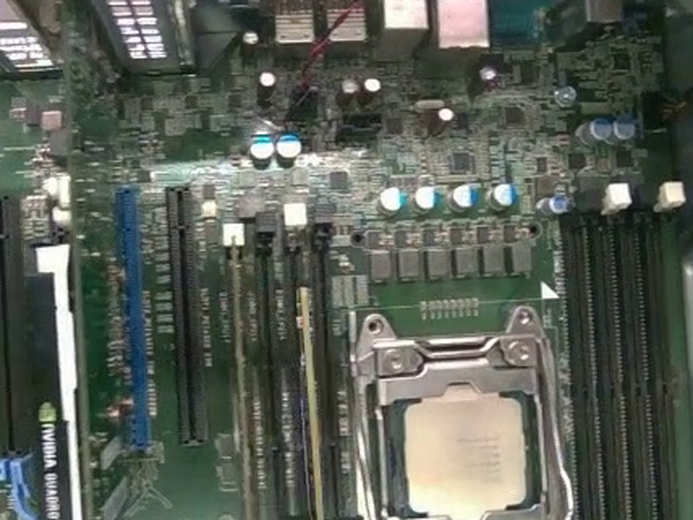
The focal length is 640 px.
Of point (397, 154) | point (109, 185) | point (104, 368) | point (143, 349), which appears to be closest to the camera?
point (104, 368)

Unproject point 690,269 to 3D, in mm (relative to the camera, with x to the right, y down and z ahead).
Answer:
(130, 4, 255)

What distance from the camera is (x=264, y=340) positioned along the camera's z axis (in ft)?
0.745

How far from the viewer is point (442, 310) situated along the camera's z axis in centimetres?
23.9

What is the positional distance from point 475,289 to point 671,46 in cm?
11.9

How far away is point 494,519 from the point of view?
0.755 ft

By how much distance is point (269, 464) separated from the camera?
0.223 metres

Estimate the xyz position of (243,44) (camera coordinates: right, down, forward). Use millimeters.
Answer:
(-37, -76, 230)

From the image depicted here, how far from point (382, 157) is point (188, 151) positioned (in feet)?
0.233

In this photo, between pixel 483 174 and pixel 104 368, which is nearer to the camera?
pixel 104 368

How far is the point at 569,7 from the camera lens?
0.246 meters

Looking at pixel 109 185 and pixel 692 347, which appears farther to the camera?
pixel 692 347

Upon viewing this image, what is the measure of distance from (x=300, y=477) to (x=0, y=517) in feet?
0.350

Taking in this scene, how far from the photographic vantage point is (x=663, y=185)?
0.239m

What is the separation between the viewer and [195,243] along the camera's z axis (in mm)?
226

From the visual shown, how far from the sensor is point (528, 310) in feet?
0.800

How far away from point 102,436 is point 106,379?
0.016 meters

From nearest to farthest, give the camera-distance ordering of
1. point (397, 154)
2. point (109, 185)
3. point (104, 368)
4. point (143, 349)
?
point (104, 368) → point (109, 185) → point (143, 349) → point (397, 154)

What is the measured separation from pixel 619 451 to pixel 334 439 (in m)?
0.107

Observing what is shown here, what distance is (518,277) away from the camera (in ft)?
0.803

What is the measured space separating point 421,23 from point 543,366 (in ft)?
0.419

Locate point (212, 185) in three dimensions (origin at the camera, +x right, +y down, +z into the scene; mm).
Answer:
(-48, -27, 229)

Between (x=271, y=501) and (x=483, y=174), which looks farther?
(x=483, y=174)
